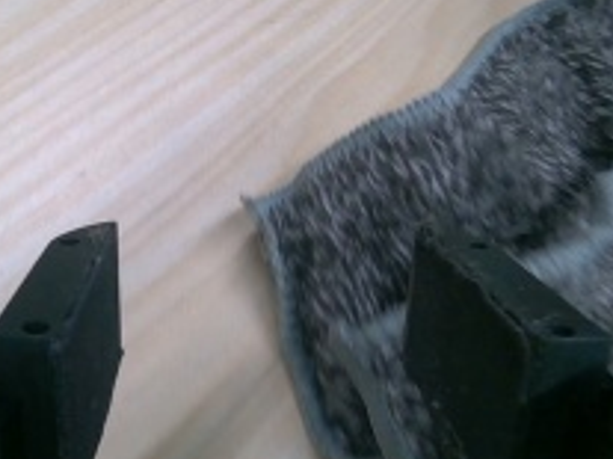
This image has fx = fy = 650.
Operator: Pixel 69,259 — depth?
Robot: 8.9 cm
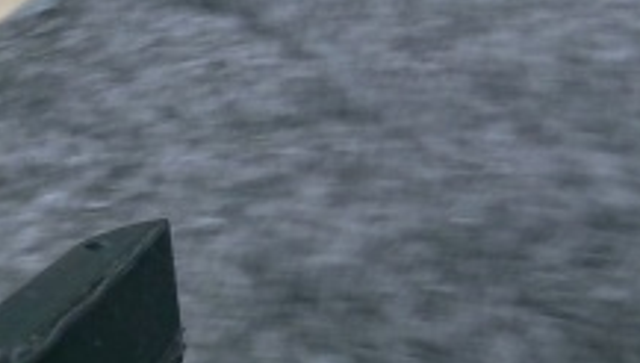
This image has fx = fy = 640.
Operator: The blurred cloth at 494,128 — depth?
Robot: 17.4 cm
